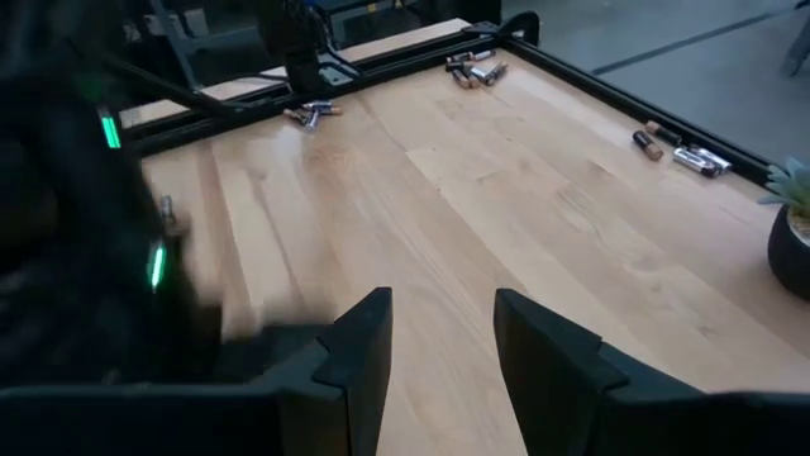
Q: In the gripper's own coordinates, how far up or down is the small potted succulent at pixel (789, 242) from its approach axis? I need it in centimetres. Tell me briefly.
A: Move 6.9 cm down.
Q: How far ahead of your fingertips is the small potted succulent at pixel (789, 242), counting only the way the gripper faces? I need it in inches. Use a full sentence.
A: Along where the gripper points, the separation between its tips and the small potted succulent at pixel (789, 242) is 8.1 in.
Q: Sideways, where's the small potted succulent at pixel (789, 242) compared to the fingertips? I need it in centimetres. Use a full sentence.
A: Relative to the jaws, the side-to-side position of the small potted succulent at pixel (789, 242) is 29.6 cm right.
